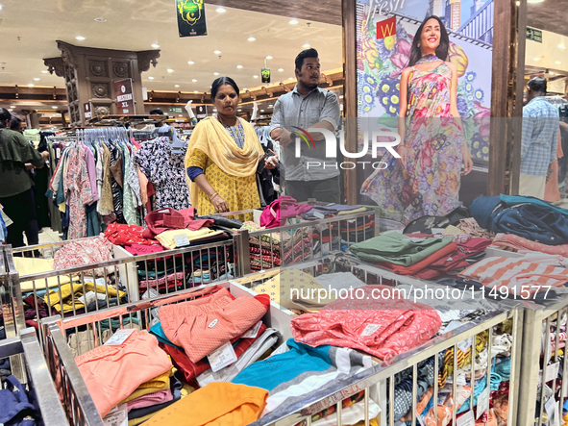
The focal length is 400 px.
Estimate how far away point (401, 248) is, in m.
0.940
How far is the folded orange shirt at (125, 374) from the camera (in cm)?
98.9
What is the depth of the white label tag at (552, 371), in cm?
111.8
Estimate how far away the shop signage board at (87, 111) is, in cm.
590.6
